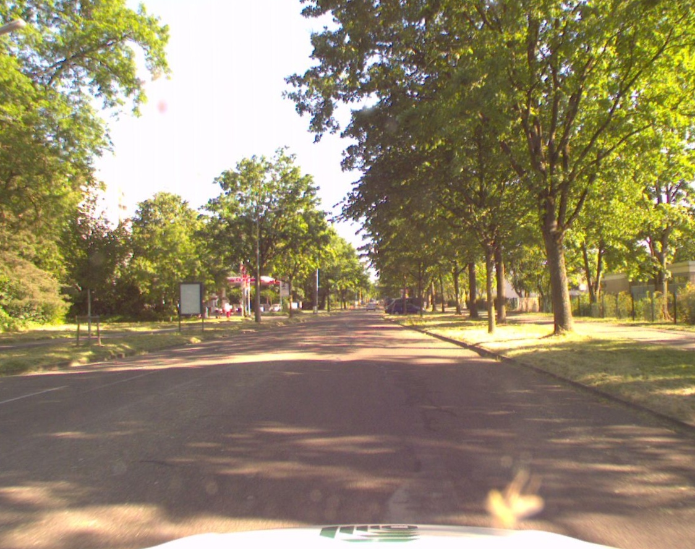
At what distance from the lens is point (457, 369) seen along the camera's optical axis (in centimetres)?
1338

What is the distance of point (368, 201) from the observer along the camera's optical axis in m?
25.1

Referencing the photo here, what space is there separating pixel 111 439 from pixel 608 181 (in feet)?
68.3

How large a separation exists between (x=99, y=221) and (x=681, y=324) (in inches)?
984

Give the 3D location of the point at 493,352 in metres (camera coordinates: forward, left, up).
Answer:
(17.12, -4.21, -2.22)

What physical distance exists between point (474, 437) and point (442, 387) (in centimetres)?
393

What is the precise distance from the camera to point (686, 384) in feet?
29.5

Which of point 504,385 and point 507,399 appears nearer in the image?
point 507,399

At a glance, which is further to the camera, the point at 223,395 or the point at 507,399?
the point at 223,395

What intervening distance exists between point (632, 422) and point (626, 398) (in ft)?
4.67

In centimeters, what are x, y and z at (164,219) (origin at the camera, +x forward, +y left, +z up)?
(6155, 1854, 541)

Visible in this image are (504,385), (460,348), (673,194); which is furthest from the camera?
(673,194)

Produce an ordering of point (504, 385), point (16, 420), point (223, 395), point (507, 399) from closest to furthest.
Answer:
point (16, 420)
point (507, 399)
point (223, 395)
point (504, 385)

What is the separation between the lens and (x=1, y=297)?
1444 inches

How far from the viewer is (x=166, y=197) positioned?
65.0 metres

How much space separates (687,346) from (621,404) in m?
9.01

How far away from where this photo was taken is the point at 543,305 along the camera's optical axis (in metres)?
53.9

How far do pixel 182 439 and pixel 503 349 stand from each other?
1197cm

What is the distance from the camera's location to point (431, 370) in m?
13.4

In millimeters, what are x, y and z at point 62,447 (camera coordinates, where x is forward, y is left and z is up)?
(6410, 3034, -1832)

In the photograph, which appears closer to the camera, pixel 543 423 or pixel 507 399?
pixel 543 423

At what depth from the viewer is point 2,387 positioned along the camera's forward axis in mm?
12875

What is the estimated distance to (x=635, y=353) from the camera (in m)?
13.9
